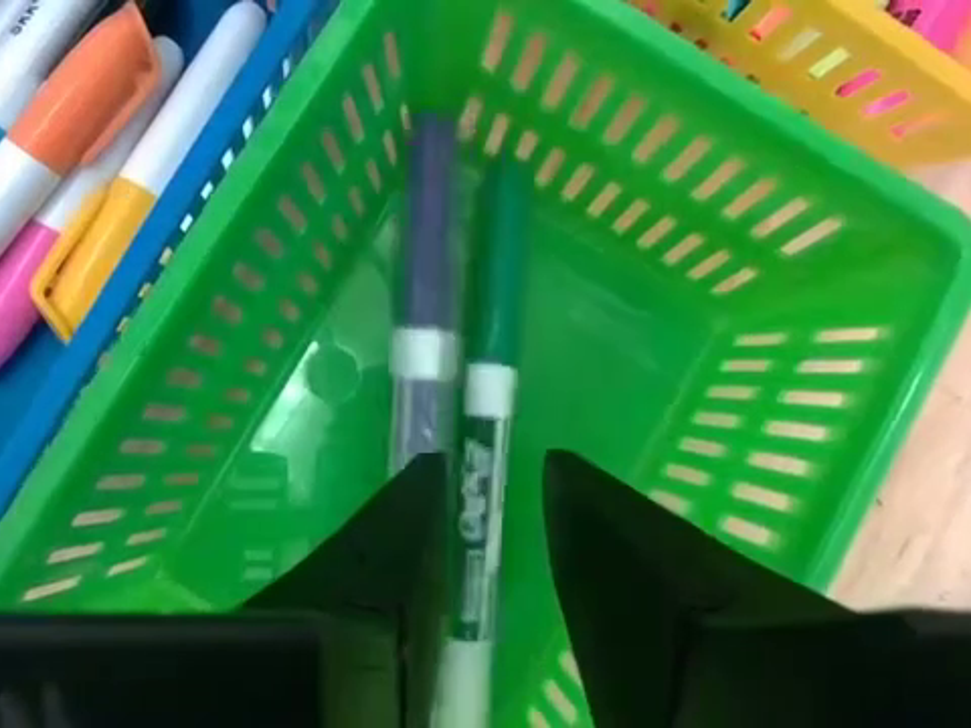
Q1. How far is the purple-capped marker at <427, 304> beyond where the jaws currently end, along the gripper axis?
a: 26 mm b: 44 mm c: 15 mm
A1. b

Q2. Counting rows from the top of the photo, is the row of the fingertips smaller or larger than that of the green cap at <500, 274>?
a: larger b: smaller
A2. a

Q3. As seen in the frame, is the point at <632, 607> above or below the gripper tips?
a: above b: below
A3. b

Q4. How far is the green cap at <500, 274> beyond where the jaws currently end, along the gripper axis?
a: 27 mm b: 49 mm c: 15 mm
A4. b

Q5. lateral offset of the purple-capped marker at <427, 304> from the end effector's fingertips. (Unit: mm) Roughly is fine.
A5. left by 13 mm

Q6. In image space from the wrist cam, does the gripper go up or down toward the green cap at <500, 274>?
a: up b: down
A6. a

